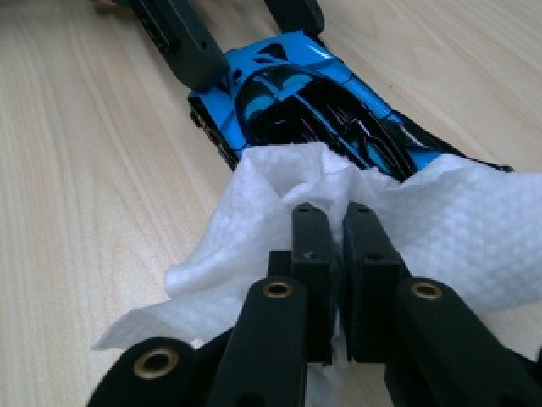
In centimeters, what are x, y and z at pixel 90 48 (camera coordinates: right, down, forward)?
(-11.0, -9.5, 23.1)

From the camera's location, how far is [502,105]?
173 millimetres

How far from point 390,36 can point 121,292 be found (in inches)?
7.59

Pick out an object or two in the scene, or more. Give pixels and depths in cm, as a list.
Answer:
- crumpled white wipe (493, 229): 8.3 cm

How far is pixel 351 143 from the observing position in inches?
5.13

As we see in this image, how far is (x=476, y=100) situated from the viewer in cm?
17.6

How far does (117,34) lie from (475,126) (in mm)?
215

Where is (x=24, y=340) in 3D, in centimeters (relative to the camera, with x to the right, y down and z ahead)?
(-9.0, 5.0, 14.0)

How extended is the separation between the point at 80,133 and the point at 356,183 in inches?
6.16

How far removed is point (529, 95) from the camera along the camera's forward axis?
17.4 cm

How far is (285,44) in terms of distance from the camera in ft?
0.575

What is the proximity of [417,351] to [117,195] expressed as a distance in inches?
5.86

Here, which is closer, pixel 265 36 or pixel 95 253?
pixel 95 253

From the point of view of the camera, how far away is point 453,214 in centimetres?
8.6

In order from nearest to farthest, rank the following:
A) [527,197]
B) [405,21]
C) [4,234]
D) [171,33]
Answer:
[527,197] → [171,33] → [4,234] → [405,21]

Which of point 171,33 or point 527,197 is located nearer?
point 527,197

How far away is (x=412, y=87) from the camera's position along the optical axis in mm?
186

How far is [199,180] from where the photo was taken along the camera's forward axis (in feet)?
0.555
